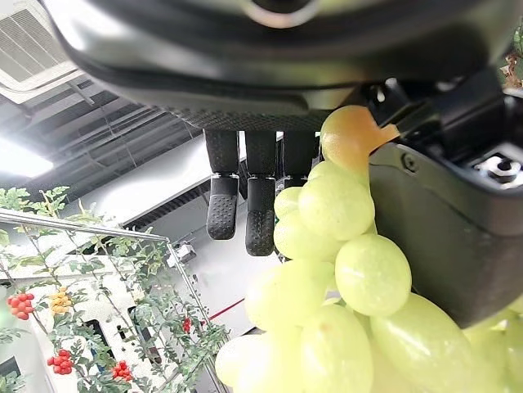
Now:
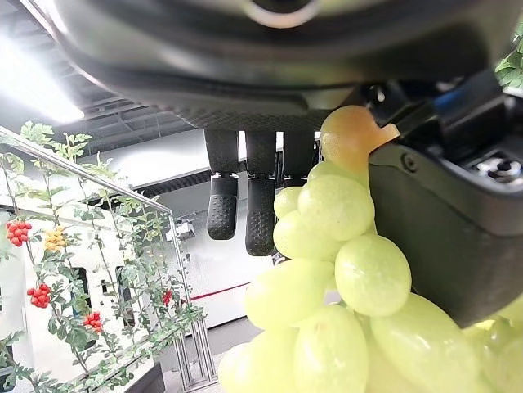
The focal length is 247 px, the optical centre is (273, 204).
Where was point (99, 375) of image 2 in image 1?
out of view
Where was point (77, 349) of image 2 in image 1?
out of view
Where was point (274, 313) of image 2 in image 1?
moved
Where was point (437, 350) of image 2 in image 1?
moved
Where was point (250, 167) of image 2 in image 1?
on the gripper
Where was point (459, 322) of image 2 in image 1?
on the gripper
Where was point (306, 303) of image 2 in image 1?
moved
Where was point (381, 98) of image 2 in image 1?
on the gripper
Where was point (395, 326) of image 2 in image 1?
moved
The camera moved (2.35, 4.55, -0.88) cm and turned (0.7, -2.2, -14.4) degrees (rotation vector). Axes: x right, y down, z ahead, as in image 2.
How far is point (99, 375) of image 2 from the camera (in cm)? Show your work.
In image 1: out of view, so can't triangulate
Estimated depth: about 99.3 cm
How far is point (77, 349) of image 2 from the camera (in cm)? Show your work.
In image 1: out of view, so can't triangulate
Estimated depth: about 102.0 cm
